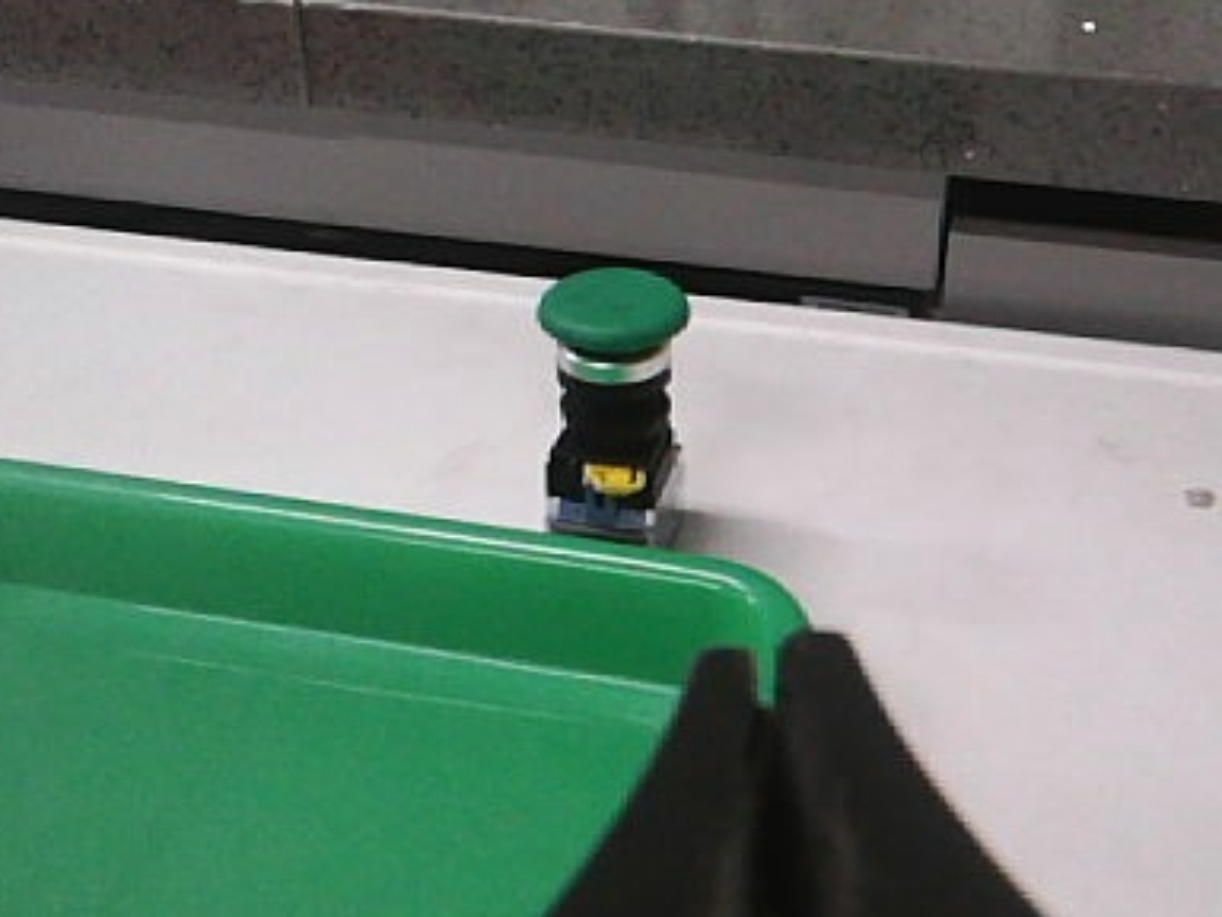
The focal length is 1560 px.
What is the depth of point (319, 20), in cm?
53.3
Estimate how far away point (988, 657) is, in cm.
39.6
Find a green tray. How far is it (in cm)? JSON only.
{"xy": [163, 797], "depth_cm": 34.4}
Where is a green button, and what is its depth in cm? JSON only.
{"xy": [615, 313], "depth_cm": 39.0}
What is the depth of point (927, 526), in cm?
44.4
